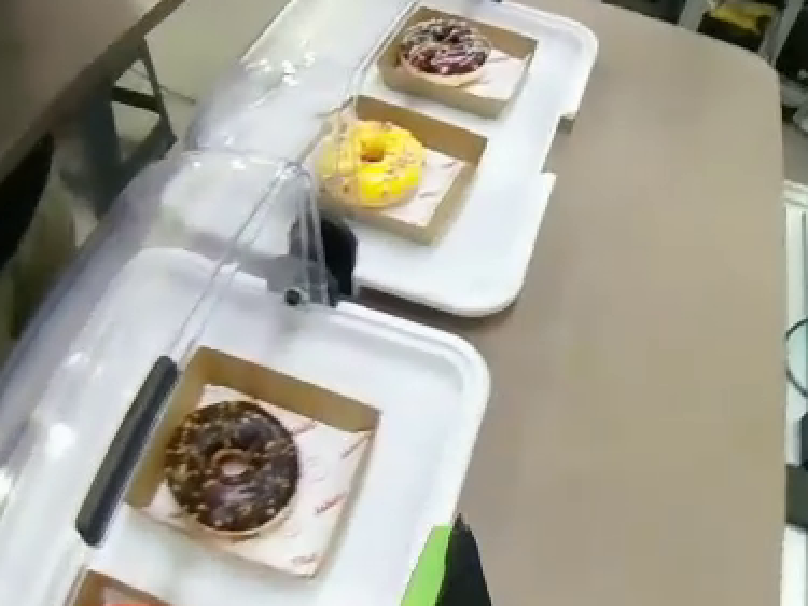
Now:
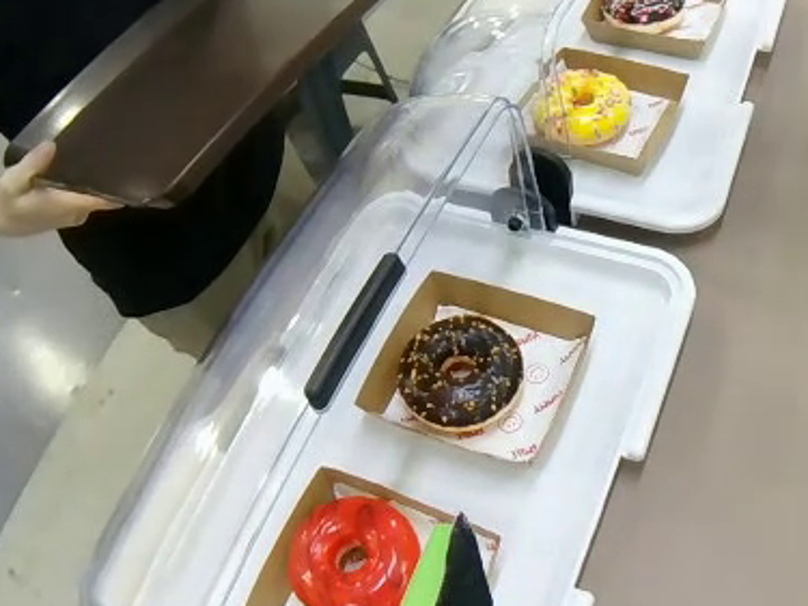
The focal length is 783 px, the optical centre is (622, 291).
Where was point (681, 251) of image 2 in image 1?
[473, 335]
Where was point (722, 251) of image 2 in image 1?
[516, 334]
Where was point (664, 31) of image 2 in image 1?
[464, 85]
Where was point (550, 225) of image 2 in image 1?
[332, 300]
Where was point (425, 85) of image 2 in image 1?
[207, 127]
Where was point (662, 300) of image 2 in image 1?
[453, 392]
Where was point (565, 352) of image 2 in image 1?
[346, 446]
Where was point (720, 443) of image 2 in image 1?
[516, 551]
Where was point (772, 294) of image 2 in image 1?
[568, 386]
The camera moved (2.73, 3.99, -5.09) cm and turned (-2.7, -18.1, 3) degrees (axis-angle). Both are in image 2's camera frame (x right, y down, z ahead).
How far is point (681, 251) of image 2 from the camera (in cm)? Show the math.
In image 1: (473, 335)
Lens distortion: small
Without the rotation = (473, 335) rotated by (2.7, 18.1, -3) degrees = (724, 299)
Shift in y = 299 - 251 = 48 px
Pixels from centre = 299 - 291 = 8 px
Depth = (focal length · move down - pixels from centre · move ahead) / shift = (783 · 3.99 - 8 · (-5.09)) / 48 = (3124.17 - (-40.72)) / 48 = 3164.89 / 48 = 65.9 cm
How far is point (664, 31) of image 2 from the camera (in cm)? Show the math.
In image 1: (464, 85)
Lens distortion: too large to triangulate
Estimated depth ≈ 81.5 cm
